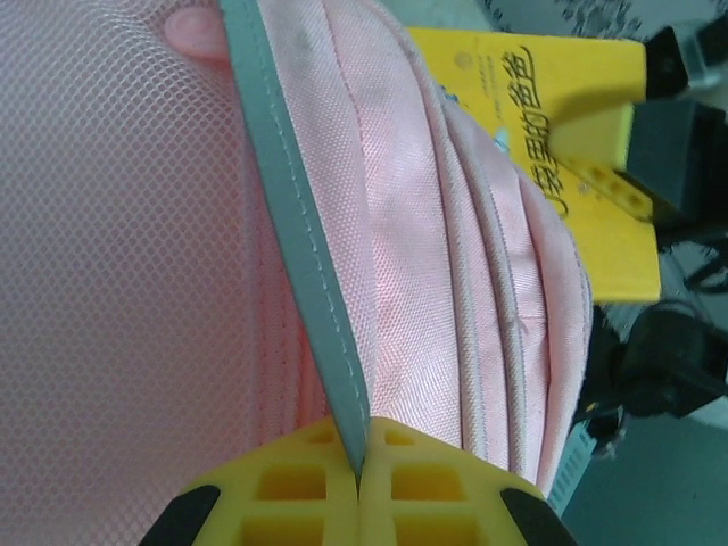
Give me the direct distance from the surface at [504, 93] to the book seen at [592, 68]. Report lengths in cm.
About 5.5 centimetres, straight-line.

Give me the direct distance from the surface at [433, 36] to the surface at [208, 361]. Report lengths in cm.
About 21.0 centimetres, straight-line.

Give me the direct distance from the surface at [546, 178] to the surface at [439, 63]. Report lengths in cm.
About 8.3 centimetres, straight-line.

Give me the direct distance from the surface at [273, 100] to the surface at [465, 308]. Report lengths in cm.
About 7.9 centimetres, straight-line.

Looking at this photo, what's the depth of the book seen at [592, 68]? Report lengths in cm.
Roughly 24.4 centimetres from the viewpoint.

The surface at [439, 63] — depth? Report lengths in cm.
It's about 23.4 centimetres away.

